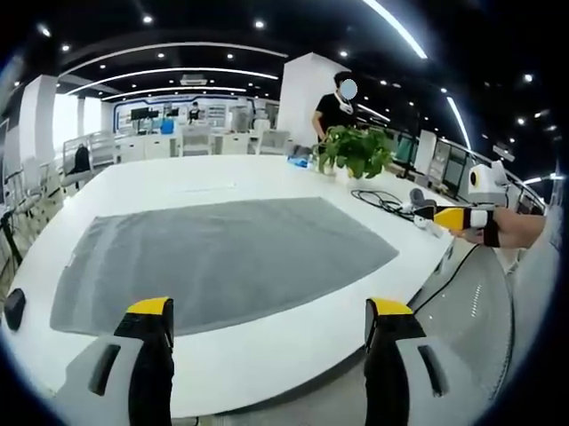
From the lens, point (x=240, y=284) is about 267 mm away.
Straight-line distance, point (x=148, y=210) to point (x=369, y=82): 4983 mm.
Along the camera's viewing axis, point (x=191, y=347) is 162 mm out.
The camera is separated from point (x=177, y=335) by 171 mm.
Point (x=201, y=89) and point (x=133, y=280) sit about 6679 mm from each other.
